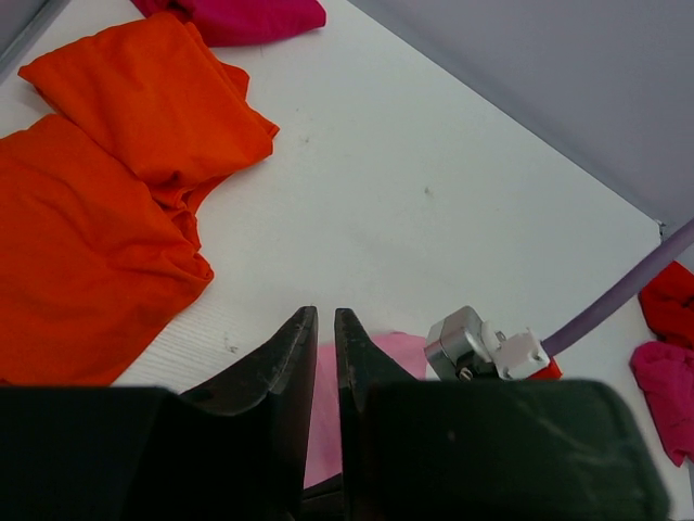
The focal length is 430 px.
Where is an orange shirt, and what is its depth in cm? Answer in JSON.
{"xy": [106, 179], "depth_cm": 35.8}
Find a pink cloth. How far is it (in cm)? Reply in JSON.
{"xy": [225, 22], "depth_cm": 47.7}
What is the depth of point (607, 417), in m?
0.033
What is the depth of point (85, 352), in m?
0.332
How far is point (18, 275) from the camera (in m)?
0.317
